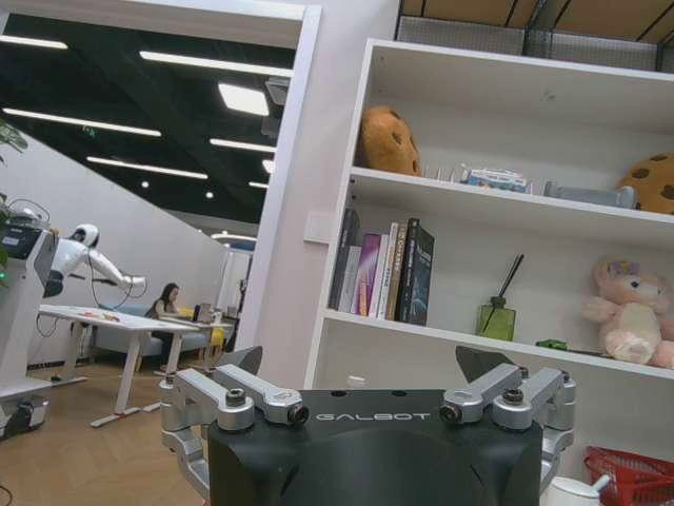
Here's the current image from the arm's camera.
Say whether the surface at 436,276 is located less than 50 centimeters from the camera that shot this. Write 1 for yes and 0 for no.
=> 0
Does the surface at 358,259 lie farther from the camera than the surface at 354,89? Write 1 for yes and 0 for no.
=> 0
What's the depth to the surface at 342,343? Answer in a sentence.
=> The surface at 342,343 sits 113.5 centimeters from the camera.
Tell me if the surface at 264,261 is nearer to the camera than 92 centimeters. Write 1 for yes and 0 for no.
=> 0
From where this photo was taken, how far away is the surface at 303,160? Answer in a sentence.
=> Measured from the camera, the surface at 303,160 is 122.8 centimeters away.
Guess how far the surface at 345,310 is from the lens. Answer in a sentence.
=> Relative to the camera, the surface at 345,310 sits at a depth of 99.0 centimeters.
